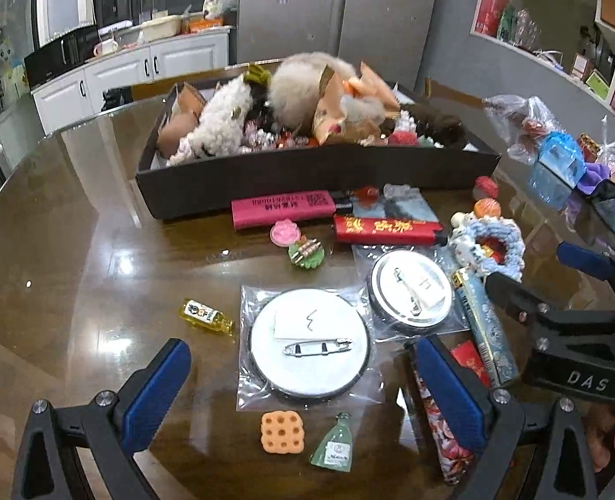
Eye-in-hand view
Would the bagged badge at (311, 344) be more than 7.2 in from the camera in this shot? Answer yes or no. No
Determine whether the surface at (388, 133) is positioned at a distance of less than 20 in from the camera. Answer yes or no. Yes
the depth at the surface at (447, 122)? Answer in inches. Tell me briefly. The camera depth at the surface at (447, 122) is 6.9 in.
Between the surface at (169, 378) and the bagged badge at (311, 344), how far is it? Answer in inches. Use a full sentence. distance from the bagged badge at (311, 344) to the surface at (169, 378) is roughly 2.5 in
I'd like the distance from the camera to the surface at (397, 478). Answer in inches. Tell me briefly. The surface at (397, 478) sits 3.3 in from the camera.
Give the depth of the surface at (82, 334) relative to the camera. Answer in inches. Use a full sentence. Judging by eye, the surface at (82, 334) is 4.4 in from the camera.
